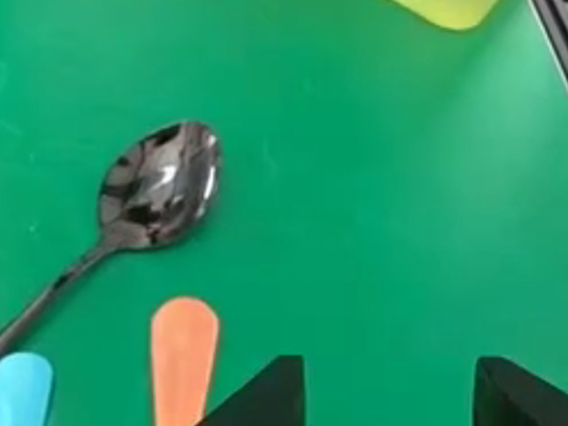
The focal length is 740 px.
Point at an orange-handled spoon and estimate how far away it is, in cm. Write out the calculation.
Location: (186, 324)
Opposite edges: (154, 374), (211, 374)
Apparent size = 211 - 154 = 57 px
Physical size: about 1.8 cm
Depth = focal length * physical size / apparent size = 740 * 1.8 / 57 = 23.4 cm
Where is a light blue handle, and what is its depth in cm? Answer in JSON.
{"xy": [24, 369], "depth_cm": 22.6}
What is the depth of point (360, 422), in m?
0.25
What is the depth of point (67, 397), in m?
0.23
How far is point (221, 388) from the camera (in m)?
0.24
